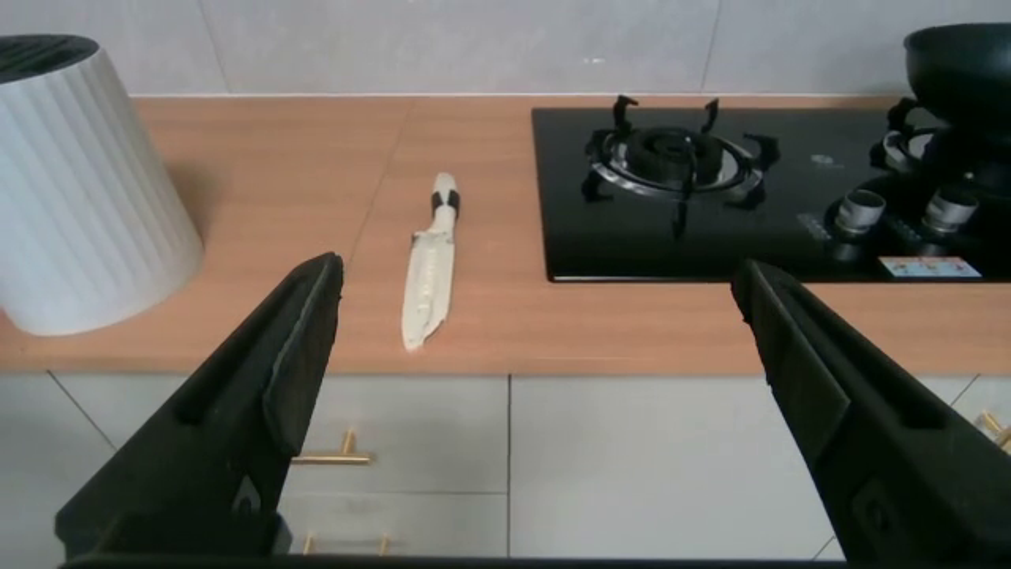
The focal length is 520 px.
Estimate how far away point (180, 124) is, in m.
0.801
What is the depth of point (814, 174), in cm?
68.9
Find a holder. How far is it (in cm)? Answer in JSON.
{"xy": [79, 188], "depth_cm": 39.1}
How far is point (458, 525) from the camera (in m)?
0.684
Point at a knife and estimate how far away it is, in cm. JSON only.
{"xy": [430, 283], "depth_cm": 48.7}
